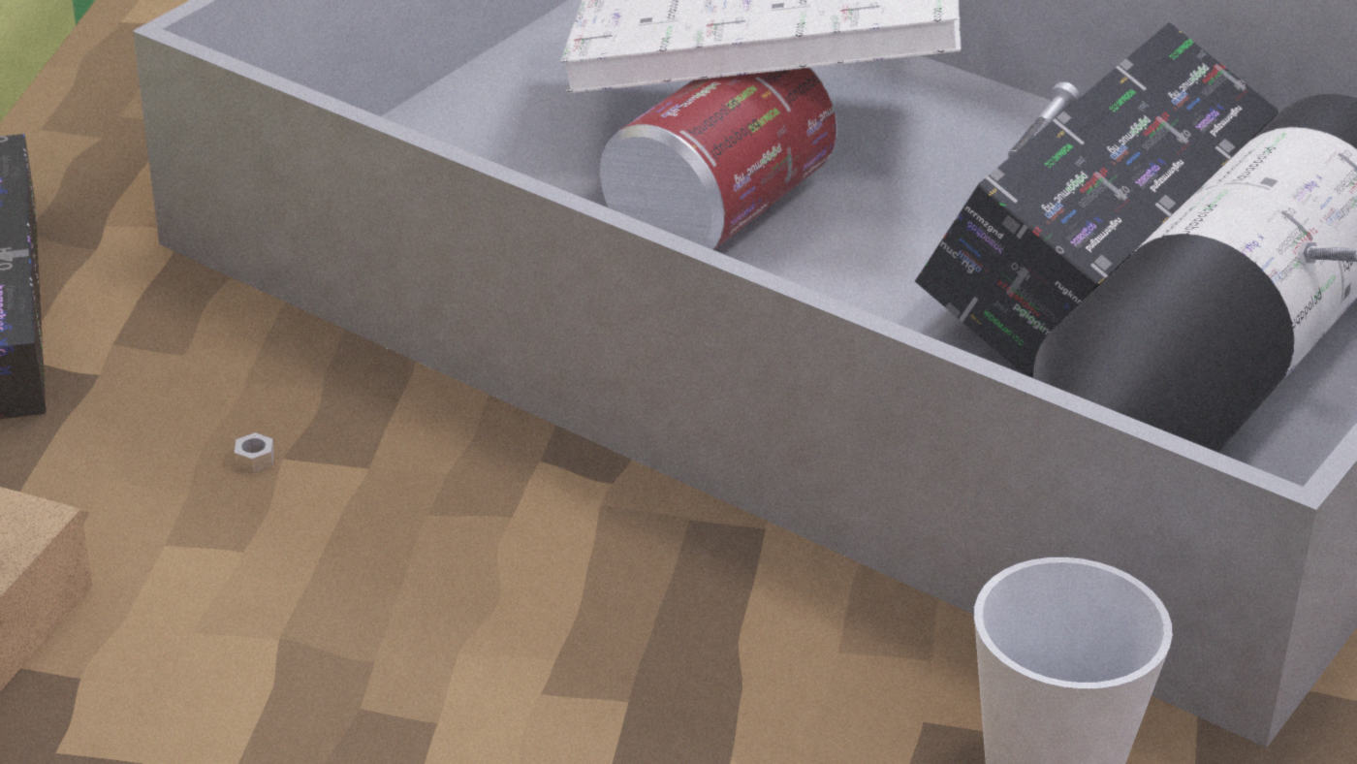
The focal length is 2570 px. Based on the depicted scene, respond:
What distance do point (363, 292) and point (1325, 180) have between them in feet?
1.470

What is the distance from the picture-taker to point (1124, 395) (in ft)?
3.507

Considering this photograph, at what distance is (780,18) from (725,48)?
3.8 centimetres

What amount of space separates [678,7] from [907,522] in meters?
0.370

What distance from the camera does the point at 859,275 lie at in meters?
1.264

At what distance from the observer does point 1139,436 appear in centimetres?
96.9

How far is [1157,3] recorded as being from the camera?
4.383 ft

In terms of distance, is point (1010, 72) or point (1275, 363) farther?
point (1010, 72)

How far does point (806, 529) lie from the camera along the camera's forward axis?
3.617 feet

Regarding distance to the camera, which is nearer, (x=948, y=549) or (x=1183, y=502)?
(x=1183, y=502)

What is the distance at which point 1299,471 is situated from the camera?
114.4 cm

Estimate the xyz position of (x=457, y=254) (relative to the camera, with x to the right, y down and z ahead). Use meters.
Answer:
(-0.099, -0.057, 1.151)

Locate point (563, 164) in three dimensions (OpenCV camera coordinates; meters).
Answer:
(-0.060, -0.114, 1.344)

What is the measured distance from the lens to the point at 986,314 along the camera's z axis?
119.3cm

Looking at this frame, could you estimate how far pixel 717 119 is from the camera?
1244mm

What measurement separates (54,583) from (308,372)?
0.195 metres
